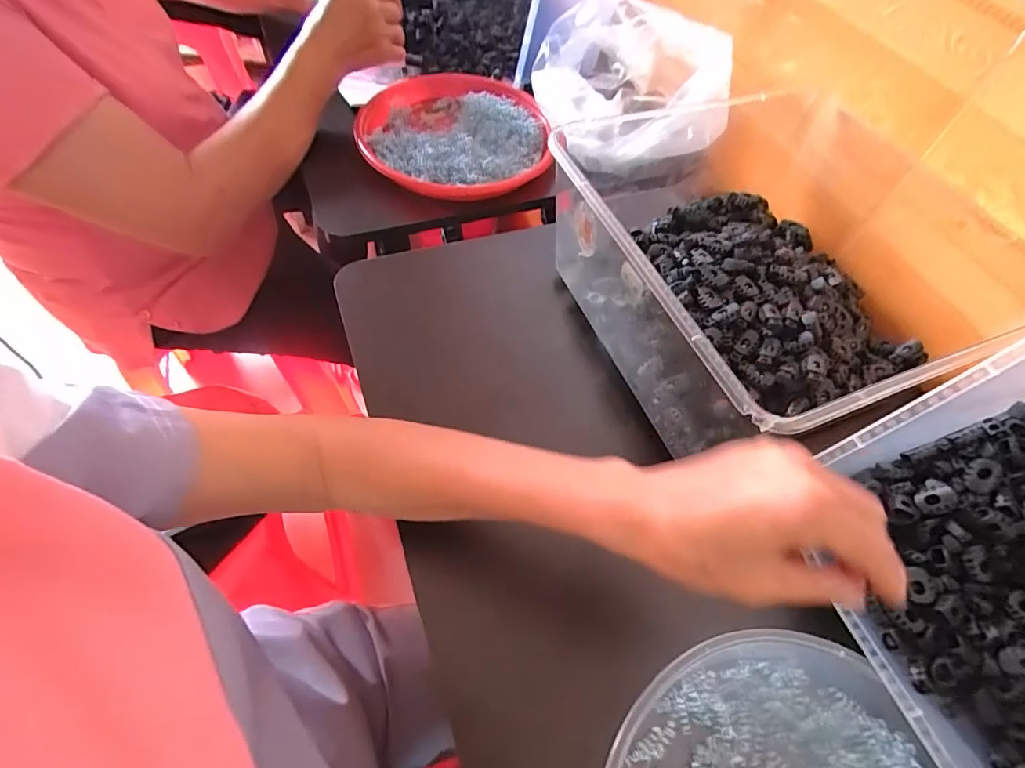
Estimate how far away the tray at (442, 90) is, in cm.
61.7
